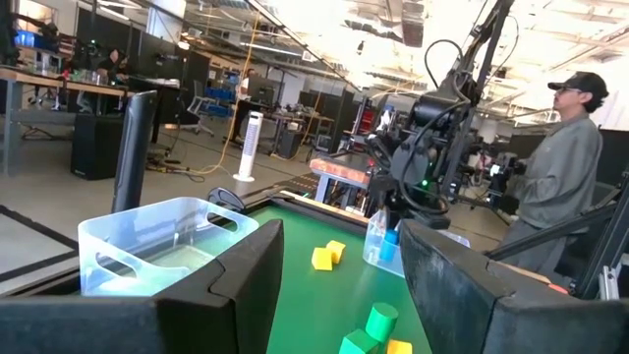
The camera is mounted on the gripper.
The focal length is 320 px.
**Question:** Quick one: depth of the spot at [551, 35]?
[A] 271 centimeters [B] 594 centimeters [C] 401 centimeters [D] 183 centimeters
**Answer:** C

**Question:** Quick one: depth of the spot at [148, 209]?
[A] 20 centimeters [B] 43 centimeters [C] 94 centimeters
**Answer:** B

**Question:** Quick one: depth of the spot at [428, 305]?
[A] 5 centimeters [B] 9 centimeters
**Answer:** B

